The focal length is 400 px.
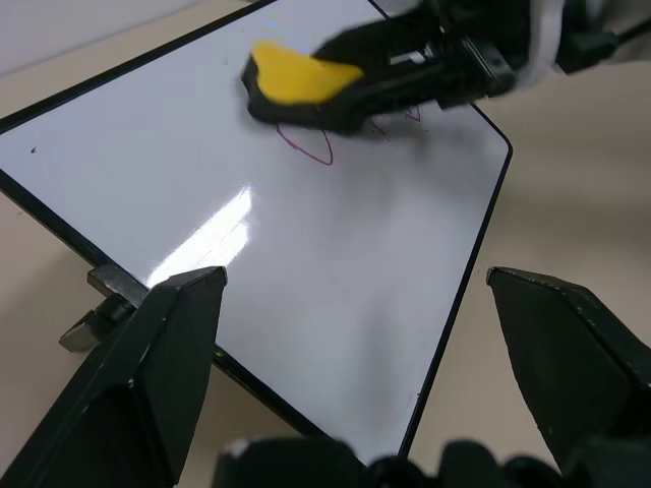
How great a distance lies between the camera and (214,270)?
0.328 feet

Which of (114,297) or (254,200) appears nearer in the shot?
(114,297)

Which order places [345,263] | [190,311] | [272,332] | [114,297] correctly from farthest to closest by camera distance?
[345,263]
[272,332]
[114,297]
[190,311]

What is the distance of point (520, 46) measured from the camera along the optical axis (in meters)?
0.19

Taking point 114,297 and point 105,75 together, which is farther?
point 105,75

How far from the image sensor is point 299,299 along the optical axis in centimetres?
16.4

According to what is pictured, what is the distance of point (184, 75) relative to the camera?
0.17 m

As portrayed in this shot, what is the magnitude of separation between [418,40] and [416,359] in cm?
16.5

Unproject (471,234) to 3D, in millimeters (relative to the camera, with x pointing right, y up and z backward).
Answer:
(86, 7, -237)

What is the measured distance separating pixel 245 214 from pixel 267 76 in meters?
0.07

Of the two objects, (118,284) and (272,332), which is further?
(272,332)

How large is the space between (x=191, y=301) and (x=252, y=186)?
9.9cm

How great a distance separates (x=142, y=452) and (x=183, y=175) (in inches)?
4.46

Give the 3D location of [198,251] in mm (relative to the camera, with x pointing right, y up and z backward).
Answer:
(-47, -2, -149)

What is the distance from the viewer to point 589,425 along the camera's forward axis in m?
0.07

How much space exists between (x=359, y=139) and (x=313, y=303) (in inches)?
3.99

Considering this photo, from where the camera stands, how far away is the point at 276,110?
0.618 feet

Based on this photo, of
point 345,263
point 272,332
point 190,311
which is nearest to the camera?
point 190,311

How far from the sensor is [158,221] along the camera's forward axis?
0.14 m

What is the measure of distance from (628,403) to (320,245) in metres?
0.13

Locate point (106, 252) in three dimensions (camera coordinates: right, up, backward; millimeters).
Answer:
(-72, -2, -131)

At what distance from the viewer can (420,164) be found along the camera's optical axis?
0.790ft

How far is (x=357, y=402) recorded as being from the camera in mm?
160
